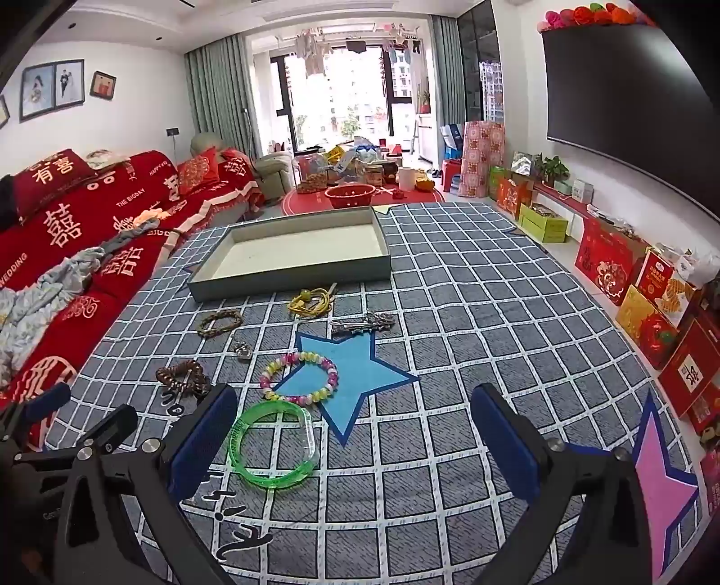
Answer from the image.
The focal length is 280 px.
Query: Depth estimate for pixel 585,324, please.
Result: 24.9 cm
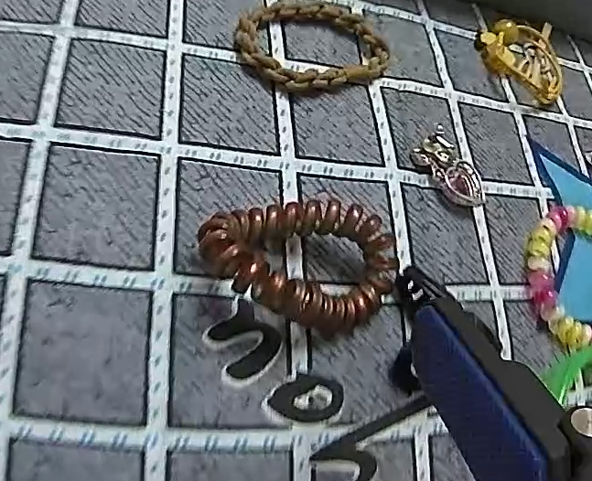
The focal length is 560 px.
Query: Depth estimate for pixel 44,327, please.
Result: 13.4 cm
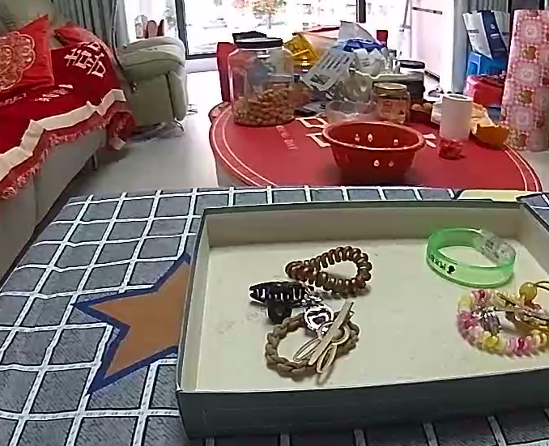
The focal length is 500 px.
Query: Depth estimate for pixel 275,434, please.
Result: 24.2 cm
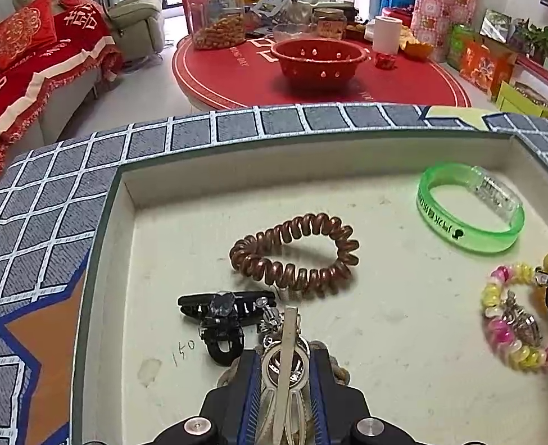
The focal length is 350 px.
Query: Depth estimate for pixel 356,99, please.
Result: 59.5 cm
